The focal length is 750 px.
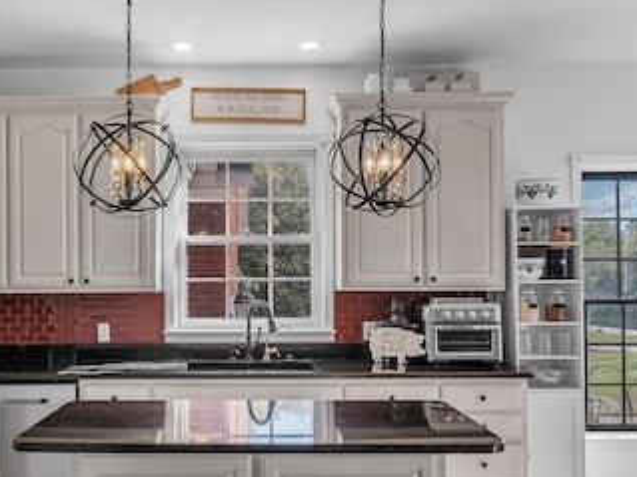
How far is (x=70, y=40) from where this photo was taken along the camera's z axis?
13.3 ft

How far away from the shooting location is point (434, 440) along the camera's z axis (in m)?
2.15

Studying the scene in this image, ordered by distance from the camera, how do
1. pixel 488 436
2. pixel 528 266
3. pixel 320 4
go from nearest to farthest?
pixel 488 436 → pixel 320 4 → pixel 528 266

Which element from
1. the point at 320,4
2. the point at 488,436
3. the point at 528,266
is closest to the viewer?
the point at 488,436

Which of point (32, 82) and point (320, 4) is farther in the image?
point (32, 82)

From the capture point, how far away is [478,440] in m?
2.13

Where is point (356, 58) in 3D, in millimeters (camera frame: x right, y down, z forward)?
(214, -1073, 4597)

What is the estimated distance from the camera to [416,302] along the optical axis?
4.64 meters

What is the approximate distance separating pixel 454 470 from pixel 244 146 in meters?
2.24

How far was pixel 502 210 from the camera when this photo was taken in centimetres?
439

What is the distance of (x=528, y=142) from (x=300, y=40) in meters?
1.60

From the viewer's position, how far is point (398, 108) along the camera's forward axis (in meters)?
4.36

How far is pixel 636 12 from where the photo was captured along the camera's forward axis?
403 centimetres

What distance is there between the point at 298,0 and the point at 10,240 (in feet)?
6.73

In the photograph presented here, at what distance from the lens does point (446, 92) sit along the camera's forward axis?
14.5 ft

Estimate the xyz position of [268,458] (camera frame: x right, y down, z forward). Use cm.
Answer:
(-15, 67, 226)

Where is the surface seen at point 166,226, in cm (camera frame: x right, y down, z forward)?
(-94, -7, 455)

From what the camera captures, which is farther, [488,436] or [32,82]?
[32,82]

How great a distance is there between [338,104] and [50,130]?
5.39 ft

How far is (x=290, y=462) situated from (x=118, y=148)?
118 cm

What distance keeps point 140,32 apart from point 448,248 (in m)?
2.08

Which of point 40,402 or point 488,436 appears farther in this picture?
point 40,402

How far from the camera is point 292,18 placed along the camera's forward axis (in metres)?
3.89
